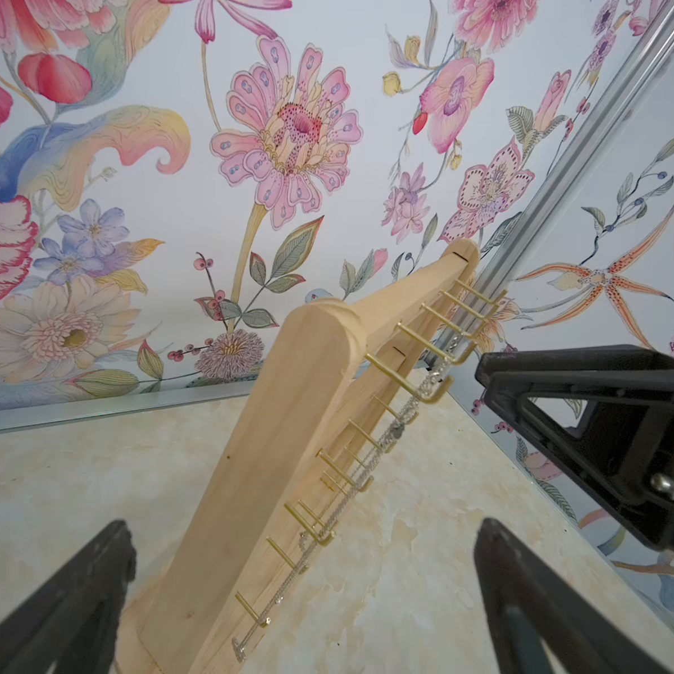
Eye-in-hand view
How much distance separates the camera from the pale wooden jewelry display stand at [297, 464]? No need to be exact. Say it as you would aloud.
twelve centimetres
